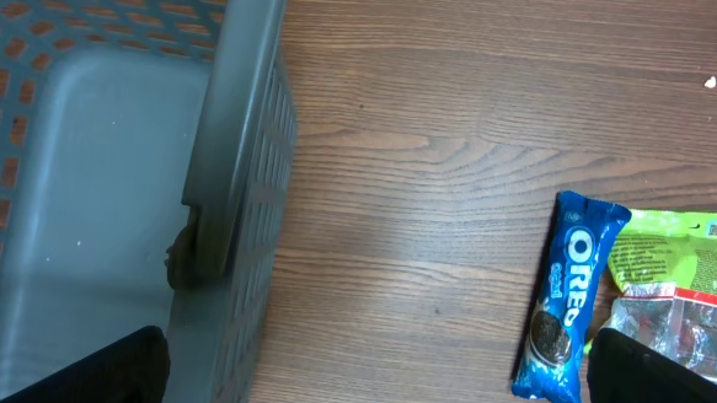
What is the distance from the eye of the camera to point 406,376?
1.254 feet

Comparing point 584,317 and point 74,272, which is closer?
point 584,317

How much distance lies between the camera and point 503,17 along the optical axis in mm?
397

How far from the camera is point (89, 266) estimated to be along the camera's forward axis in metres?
0.386

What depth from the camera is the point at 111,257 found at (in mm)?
386

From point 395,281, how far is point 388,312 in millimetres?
31

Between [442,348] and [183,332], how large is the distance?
30.4 cm

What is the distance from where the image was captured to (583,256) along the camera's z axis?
1.149 feet

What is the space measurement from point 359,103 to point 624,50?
274 millimetres

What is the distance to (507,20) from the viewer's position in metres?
0.397

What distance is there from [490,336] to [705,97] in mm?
327

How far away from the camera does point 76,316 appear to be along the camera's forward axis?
0.384 meters

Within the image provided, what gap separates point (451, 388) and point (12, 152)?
0.458m

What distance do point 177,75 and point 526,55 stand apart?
1.132 feet

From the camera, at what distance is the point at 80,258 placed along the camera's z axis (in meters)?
0.386

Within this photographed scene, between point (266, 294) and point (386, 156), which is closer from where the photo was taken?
point (266, 294)

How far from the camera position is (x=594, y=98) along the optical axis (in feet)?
1.287

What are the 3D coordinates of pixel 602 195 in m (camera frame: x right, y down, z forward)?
(0.244, -0.006, 0.388)

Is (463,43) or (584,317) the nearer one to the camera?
(584,317)

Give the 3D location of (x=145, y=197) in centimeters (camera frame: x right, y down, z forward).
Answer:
(-20.3, -0.4, 38.9)

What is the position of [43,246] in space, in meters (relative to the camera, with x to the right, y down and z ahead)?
(-0.298, 0.043, 0.385)
